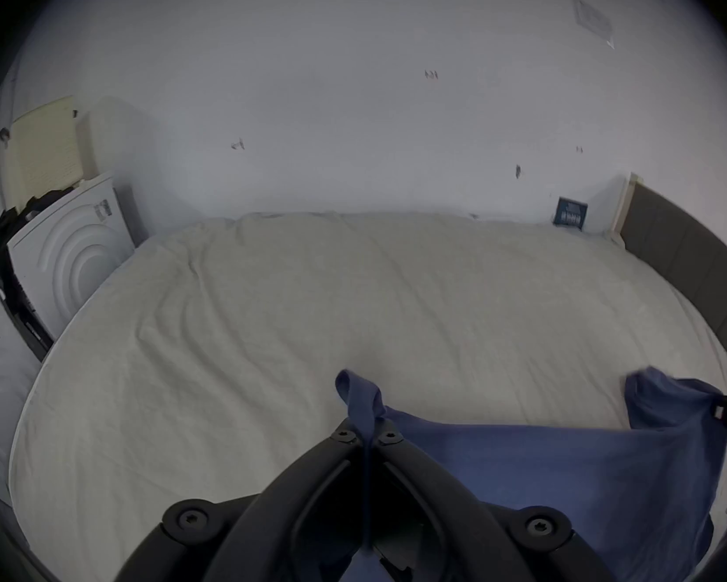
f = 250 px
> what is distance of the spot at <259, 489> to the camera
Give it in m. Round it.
0.19 metres, roughly.
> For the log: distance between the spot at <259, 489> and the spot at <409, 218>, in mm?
It's about 736 millimetres.
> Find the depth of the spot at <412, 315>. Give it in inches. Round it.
15 inches or so.
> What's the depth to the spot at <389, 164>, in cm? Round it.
About 76 centimetres.
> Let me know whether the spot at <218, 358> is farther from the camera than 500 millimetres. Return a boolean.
false
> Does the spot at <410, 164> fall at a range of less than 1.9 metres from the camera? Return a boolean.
true
